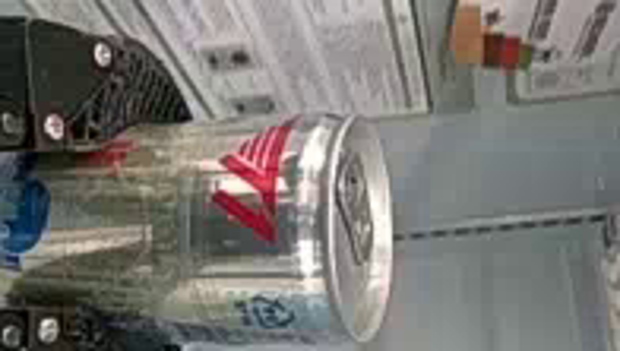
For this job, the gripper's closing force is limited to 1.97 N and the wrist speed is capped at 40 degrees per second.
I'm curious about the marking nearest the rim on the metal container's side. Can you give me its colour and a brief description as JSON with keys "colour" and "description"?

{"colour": "red", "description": "angular V-like shape with several stripes"}

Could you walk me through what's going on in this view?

A silver drink can lies sideways in the frame, between the black jaws of a gripper at the left edge. Behind it are printed sheets along the top and a plain grey surface with a dark dashed line on the right.

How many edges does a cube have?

Twelve edges

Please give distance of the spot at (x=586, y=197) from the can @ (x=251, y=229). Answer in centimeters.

29.4

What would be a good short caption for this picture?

A shiny silver can held between black gripper jaws.

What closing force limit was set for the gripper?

The gripper's closing force is limited to 1.97 N.

